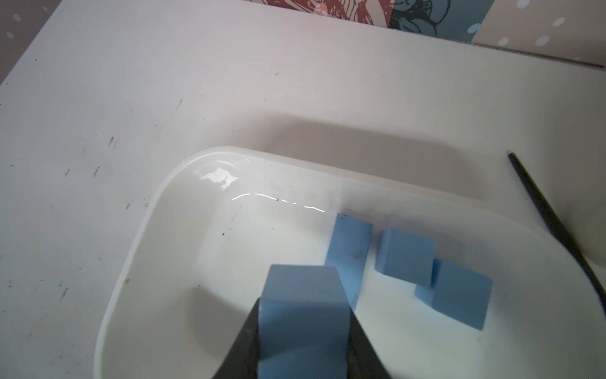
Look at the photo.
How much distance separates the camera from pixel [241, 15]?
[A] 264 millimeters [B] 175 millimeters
A

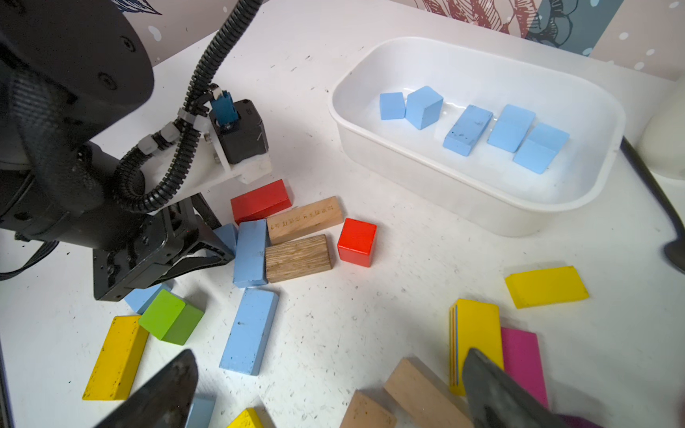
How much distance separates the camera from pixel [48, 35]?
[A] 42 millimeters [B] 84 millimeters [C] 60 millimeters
B

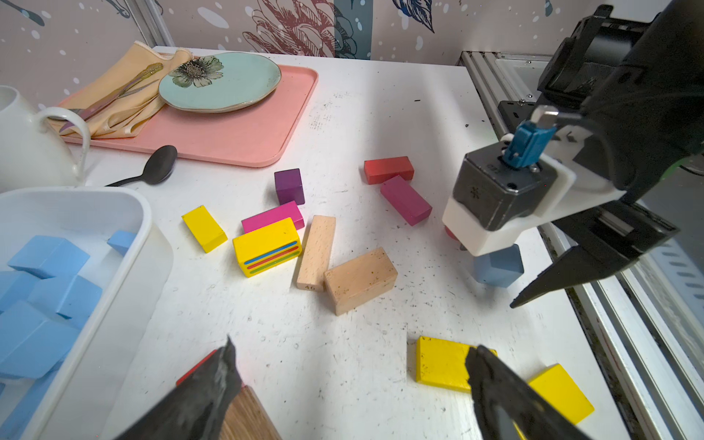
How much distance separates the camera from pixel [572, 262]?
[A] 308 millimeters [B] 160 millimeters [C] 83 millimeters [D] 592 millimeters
B

